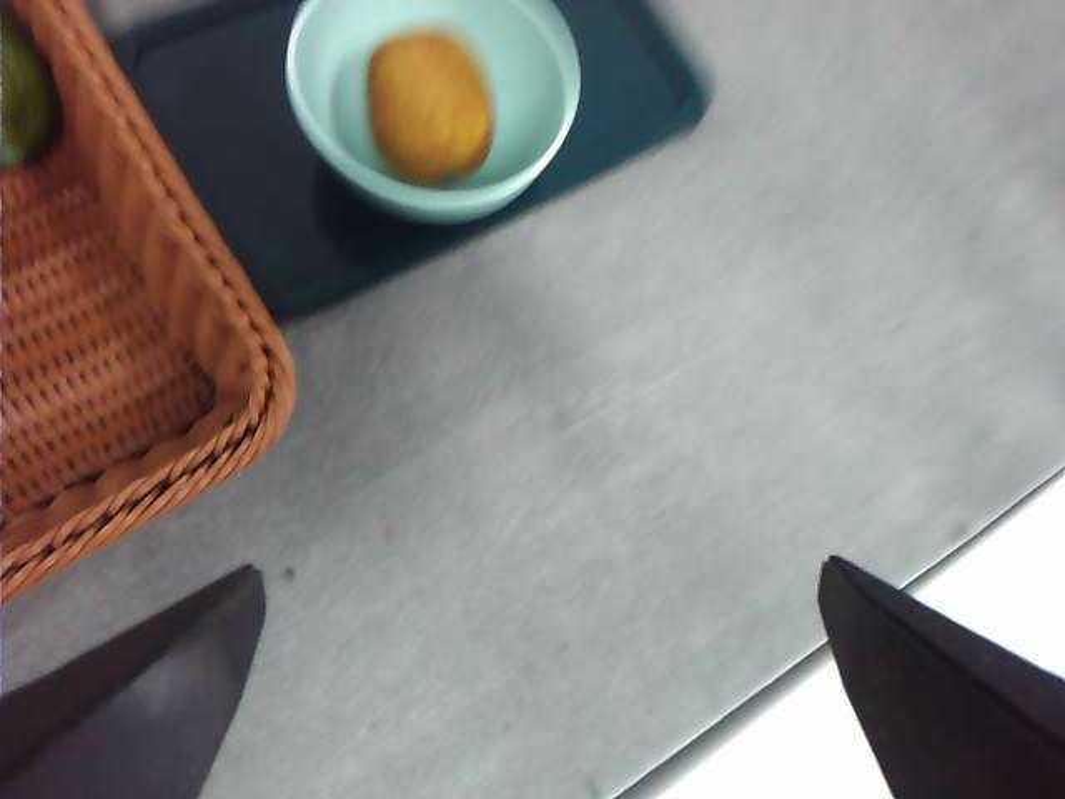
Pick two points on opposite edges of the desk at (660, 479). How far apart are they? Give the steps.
Actual size ≈ 25.2 cm
Endpoints: (460, 248), (808, 651)
Size in pixels = √((808 - 460)² + (651 - 248)²) = 532 px
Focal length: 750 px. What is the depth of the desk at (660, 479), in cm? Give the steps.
Distance = focal length × actual size / size in pixels = 750 × 25.2 / 532 = 35.5 cm
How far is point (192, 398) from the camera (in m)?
0.319
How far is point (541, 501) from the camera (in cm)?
34.6
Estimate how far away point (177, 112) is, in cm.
35.2
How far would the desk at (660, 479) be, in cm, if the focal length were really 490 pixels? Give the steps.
Distance = focal length × actual size / size in pixels = 490 × 25.2 / 532 = 23.2 cm
